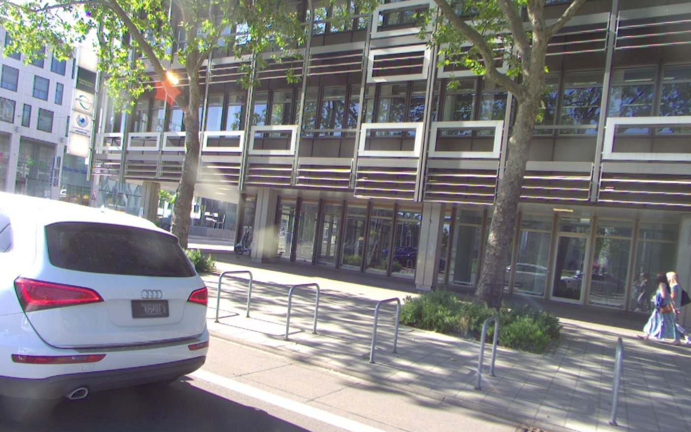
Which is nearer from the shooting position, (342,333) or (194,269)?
(194,269)

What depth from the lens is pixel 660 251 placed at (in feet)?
60.3

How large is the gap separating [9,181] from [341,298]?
188 ft

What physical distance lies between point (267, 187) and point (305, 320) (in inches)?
451

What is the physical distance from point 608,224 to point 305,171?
11.3 metres

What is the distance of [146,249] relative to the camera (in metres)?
3.86

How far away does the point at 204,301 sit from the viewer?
13.0 ft

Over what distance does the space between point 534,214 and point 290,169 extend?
30.4ft

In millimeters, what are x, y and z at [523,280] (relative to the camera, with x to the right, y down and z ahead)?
(8311, 2909, 22910)

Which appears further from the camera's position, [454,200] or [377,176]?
[377,176]

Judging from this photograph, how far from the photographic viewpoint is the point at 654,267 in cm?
1851

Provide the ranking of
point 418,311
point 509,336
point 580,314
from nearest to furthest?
point 509,336 → point 418,311 → point 580,314

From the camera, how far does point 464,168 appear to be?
1545 centimetres

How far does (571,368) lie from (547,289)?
10526mm

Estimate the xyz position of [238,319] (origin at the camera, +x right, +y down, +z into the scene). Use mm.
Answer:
(-1991, 1847, 8891)

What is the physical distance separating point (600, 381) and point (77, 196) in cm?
7002

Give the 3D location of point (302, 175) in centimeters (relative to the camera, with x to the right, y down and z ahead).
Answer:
(-171, -155, 1940)

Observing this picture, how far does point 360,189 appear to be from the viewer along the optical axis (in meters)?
17.0

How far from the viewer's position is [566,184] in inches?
592

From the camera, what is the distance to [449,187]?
1664cm

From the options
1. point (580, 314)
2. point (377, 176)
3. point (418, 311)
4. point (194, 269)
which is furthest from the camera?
point (377, 176)

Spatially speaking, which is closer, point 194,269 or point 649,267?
point 194,269

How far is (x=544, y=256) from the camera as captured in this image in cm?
1838
